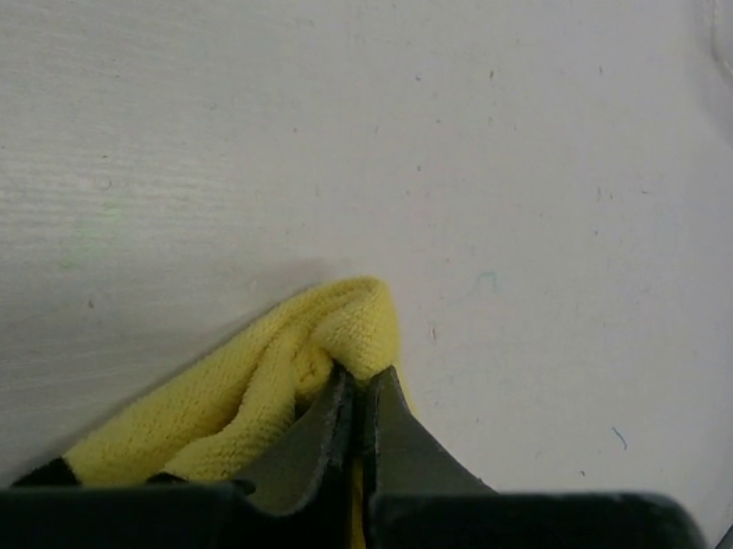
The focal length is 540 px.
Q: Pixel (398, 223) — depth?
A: It's roughly 17.6 cm from the lens.
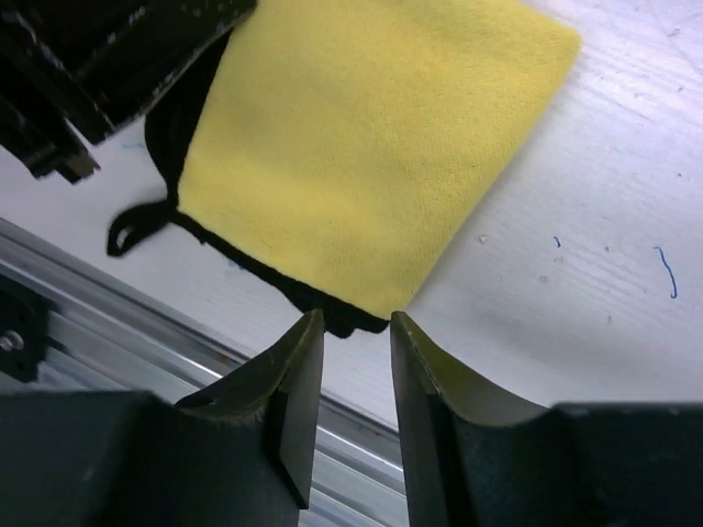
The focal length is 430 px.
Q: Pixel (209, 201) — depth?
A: It's roughly 21.2 cm from the lens.
